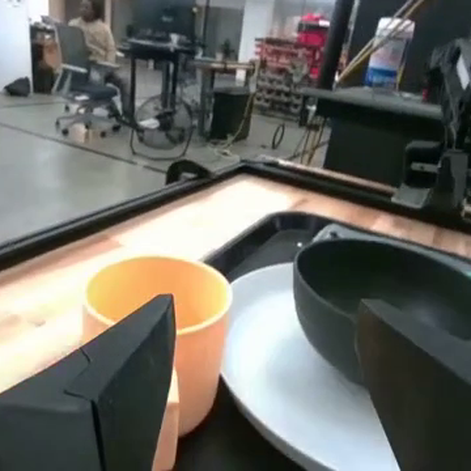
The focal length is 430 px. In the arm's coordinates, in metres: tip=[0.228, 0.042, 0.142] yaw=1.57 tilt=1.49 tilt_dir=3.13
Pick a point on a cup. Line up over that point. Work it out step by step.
Cup: at (203, 343)
Going straight down, the gripper lands: below the image
Gap right in the image ≈ -0.014 m
Gap up in the image ≈ 0.090 m
Image right, in the arm's axes = (cos(yaw), sin(yaw)) = (cos(1.57), sin(1.57)) = (0.001, 1.000)
Image up, in the arm's axes = (-sin(yaw), cos(yaw)) = (-1.000, 0.001)
Move = gap right * image right + gap up * image up = -0.014 * (0.001, 1.000) + 0.090 * (-1.000, 0.001) = (-0.090, -0.014) m
New position = tip + move = (0.228, 0.042) + (-0.090, -0.014) = (0.138, 0.028) m
Length of the move = sqrt((-0.090)^2 + (-0.014)^2) = 0.091 m
Lined up before the move (within 0.02 m)? 0.091 >= 0.02, so no
